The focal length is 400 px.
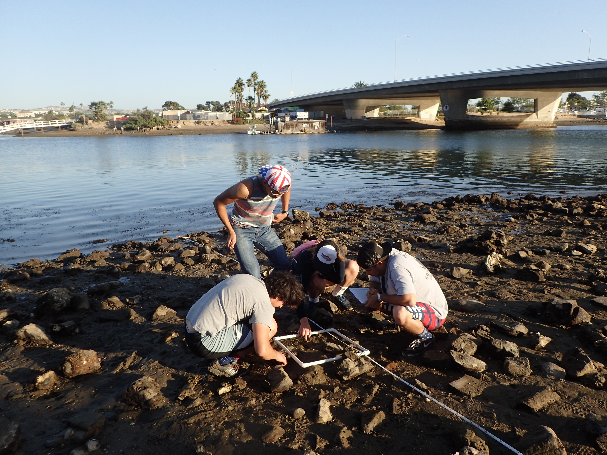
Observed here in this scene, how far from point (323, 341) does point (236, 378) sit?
116 centimetres

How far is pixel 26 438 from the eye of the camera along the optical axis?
3.06 m

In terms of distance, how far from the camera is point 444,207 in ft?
40.6

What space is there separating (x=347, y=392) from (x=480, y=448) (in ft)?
3.75

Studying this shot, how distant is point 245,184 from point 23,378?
2950 mm

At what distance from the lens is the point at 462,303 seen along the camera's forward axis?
5.21 m

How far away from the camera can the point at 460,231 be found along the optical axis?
8.98 metres

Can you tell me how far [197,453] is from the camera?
9.52 feet

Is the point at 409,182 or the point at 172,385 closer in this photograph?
the point at 172,385

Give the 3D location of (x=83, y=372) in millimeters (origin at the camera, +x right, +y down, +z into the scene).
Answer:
(-2119, 1404, 3885)

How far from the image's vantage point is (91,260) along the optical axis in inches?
305

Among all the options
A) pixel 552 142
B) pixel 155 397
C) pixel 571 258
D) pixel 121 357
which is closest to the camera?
pixel 155 397

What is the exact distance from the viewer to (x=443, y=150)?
3678 cm

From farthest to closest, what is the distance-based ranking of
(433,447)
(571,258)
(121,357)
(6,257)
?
(6,257)
(571,258)
(121,357)
(433,447)

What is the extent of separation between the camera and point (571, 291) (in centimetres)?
554

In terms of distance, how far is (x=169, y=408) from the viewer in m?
3.40

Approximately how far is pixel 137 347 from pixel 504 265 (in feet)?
18.6

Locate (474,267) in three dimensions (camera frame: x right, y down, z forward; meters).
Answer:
(2.84, 0.66, 6.68)

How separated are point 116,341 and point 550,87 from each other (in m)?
69.8

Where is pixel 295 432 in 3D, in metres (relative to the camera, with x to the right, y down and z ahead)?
(-0.06, 1.58, 3.12)

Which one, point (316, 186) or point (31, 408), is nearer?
point (31, 408)

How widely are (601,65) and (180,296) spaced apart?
56609 mm

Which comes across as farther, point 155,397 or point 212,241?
point 212,241
